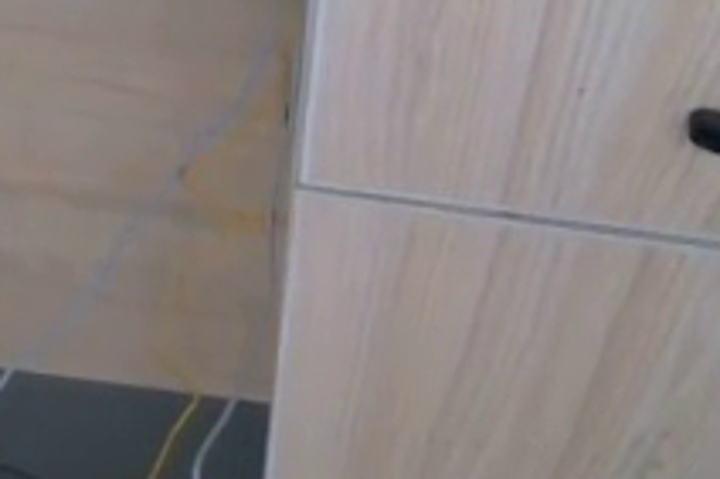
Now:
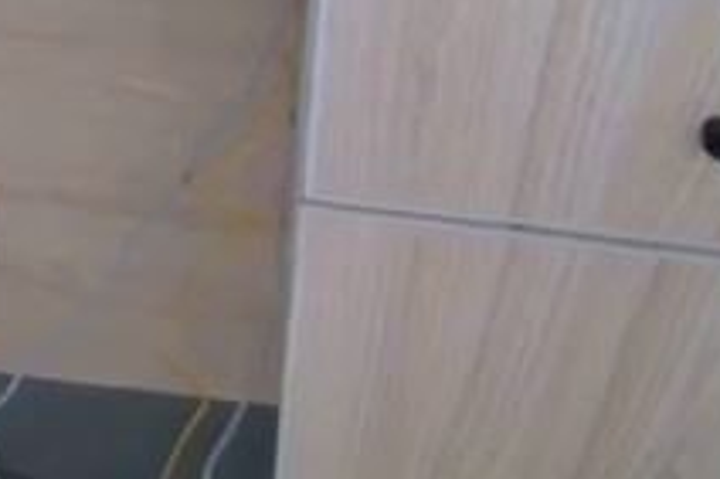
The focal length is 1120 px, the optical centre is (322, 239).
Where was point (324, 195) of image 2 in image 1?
[319, 180]
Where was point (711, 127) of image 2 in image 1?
[697, 118]
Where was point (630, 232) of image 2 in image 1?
[617, 221]
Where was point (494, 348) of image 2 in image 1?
[483, 334]
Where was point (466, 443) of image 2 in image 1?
[455, 430]
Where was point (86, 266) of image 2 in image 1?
[80, 261]
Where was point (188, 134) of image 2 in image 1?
[183, 130]
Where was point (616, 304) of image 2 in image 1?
[603, 292]
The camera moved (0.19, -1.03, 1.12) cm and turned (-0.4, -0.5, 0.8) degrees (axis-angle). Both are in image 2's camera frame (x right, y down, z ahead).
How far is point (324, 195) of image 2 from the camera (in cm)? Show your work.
Match in image 1: (319, 180)
Lens distortion: small
With the camera's turn undone = (319, 180) rotated by (0.4, 0.5, -0.8) degrees = (328, 172)
Parallax in y = 172 − 195 = -23 px
Pixels from centre = 172 − 239 = -67 px
Depth = (focal length × move down − pixels from centre × move ahead) / parallax = (1120 × (-1.03) − (-67) × 1.12) / (-23) = (-1153.6 − (-75.04)) / (-23) = -1078.56 / (-23) = 46.9 cm
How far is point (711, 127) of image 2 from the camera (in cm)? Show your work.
Match in image 1: (697, 118)
Lens distortion: small
With the camera's turn undone = (697, 118) rotated by (0.4, 0.5, -0.8) degrees = (706, 104)
Parallax in y = 104 − 127 = -23 px
Pixels from centre = 104 − 239 = -135 px
Depth = (focal length × move down − pixels from centre × move ahead) / parallax = (1120 × (-1.03) − (-135) × 1.12) / (-23) = (-1153.6 − (-151.2)) / (-23) = -1002.4 / (-23) = 43.6 cm
